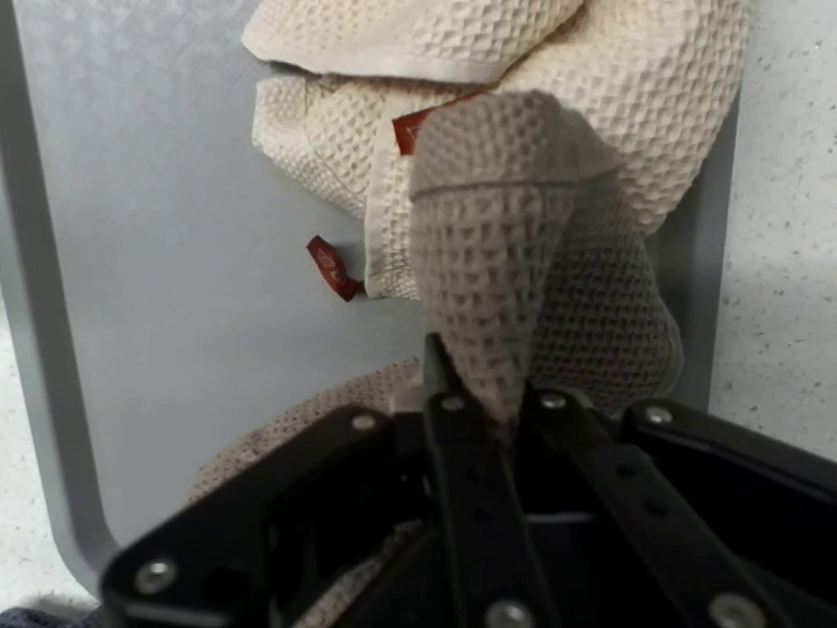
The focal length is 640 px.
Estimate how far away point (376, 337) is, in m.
0.291
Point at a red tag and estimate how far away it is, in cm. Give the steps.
Location: (347, 286)
Opposite edges: (310, 241), (355, 295)
Span in the image = √((355 - 310)² + (295 - 241)²) = 70 px
Actual span ≈ 3.1 cm
Depth = focal length · actual span / span in the image = 640 · 3.1 / 70 = 28.3 cm
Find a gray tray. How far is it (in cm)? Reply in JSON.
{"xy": [184, 330], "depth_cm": 29.8}
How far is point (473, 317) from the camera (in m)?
0.136
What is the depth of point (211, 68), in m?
0.266
